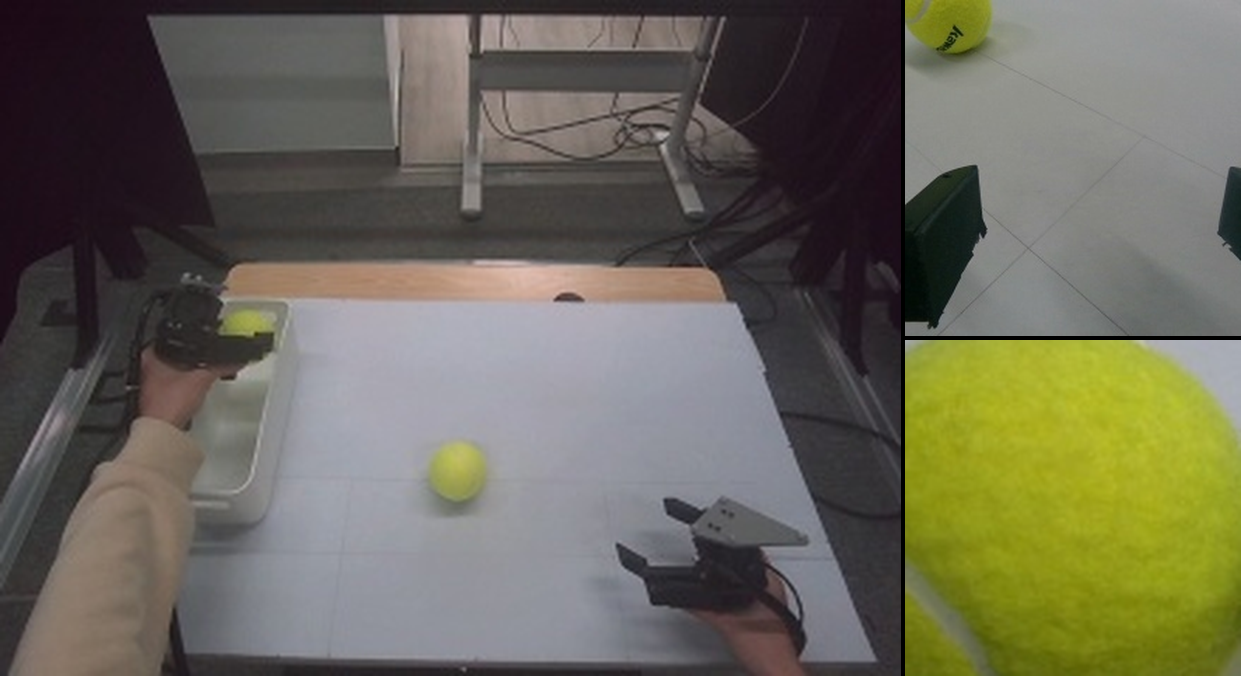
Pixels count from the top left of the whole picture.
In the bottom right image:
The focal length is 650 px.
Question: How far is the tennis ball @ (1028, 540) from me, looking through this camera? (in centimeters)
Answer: 6.1 centimeters

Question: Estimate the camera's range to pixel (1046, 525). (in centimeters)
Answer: 6.1 centimeters

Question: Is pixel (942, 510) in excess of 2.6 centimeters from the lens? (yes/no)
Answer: Yes

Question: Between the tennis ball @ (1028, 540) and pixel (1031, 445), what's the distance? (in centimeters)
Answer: 0.9 centimeters

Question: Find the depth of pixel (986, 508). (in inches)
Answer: 2.4 inches

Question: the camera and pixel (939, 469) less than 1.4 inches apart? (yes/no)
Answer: No

